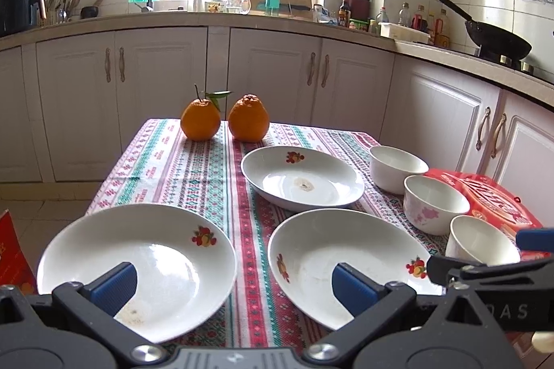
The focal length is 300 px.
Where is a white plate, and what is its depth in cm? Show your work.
Location: (297, 179)
Endpoints: (241, 168), (363, 191)
Apparent span = sqrt((363 - 241)^2 + (191 - 168)^2) = 124 px
Actual span: about 17.7 cm
Depth = focal length * actual span / apparent span = 300 * 17.7 / 124 = 42.8 cm
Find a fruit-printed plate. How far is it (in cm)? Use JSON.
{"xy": [306, 248], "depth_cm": 31.2}
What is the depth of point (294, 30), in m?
1.035
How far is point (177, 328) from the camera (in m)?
0.208
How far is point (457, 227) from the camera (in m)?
0.296
